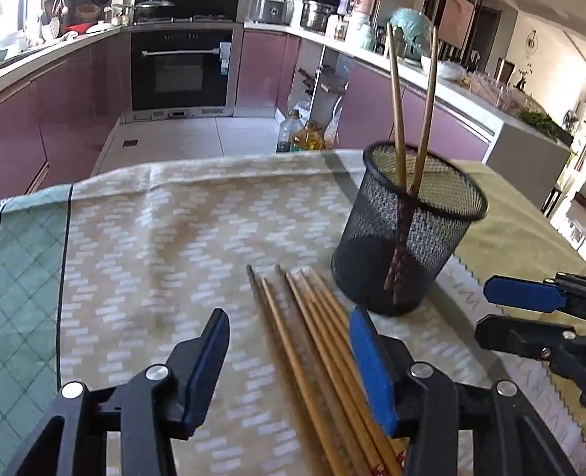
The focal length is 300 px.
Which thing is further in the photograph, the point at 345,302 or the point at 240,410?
the point at 345,302

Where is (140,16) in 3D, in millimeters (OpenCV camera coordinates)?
(-1166, -1697, 1612)

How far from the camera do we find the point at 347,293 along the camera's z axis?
214 millimetres

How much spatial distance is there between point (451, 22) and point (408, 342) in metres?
3.997

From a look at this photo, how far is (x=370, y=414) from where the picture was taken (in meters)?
0.148

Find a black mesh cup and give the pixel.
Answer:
(409, 233)

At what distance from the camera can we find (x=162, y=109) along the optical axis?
2052 mm

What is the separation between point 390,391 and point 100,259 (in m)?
0.213

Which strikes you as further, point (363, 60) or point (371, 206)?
point (363, 60)

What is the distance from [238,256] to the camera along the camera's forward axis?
226mm

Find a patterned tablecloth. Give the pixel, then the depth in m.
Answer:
(150, 238), 0.214 m

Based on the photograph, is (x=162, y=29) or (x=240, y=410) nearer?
(x=240, y=410)

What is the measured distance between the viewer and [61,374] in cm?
12.6

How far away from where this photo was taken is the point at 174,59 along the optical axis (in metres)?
1.805

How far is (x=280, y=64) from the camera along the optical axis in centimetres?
209.4

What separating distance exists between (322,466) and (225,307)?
117mm

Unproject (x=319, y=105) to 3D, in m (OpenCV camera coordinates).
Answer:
(0.159, -0.790, 1.668)

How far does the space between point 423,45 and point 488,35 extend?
10.391 ft

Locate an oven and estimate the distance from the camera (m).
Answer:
(182, 67), 1.869 m

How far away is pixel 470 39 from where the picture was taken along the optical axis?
2848 mm
